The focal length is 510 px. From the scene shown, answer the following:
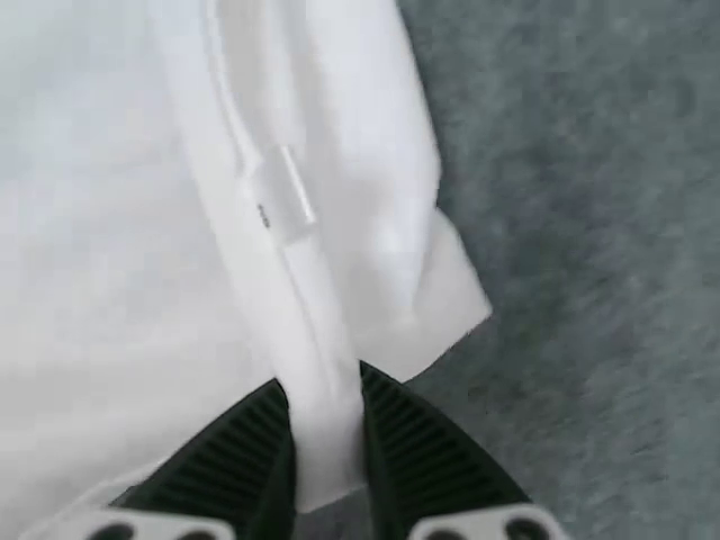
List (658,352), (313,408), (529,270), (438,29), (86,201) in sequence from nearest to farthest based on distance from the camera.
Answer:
(313,408)
(86,201)
(438,29)
(529,270)
(658,352)

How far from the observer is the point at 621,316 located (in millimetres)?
208

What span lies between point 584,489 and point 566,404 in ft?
0.14

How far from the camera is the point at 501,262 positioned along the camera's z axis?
0.605 feet

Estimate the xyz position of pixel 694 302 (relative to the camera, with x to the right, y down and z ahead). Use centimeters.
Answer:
(13.7, 1.3, 21.6)

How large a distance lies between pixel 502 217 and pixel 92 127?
12.8 cm

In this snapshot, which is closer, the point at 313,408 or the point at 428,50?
the point at 313,408

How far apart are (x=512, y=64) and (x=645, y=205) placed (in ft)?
0.26

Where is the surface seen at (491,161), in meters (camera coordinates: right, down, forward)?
(0.040, -0.037, 0.171)

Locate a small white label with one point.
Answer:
[282, 191]

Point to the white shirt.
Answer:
(114,225)

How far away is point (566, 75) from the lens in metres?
0.17

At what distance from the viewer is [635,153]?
0.19m

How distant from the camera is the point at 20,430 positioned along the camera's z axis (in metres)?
0.14

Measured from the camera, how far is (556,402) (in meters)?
0.21

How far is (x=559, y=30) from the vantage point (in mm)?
164

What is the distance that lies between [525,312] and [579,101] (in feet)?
0.25

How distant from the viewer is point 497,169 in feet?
0.57
